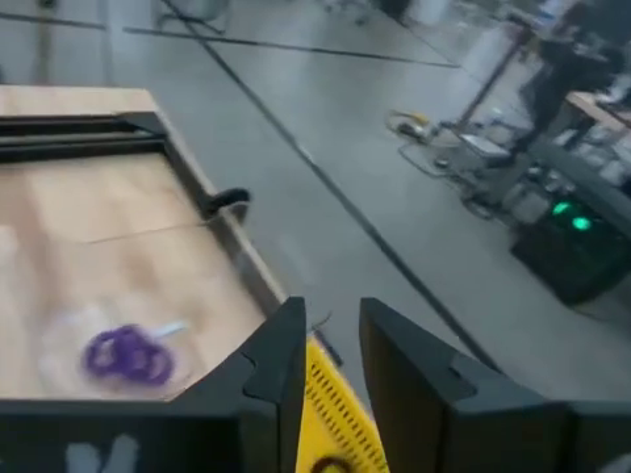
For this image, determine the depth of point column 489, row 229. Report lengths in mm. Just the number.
2747
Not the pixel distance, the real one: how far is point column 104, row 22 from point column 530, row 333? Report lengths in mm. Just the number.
3111
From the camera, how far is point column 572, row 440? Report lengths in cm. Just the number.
3.8
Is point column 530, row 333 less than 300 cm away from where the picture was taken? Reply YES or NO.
YES
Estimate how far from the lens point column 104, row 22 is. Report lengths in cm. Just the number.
269.7
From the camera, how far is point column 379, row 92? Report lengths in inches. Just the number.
144.2
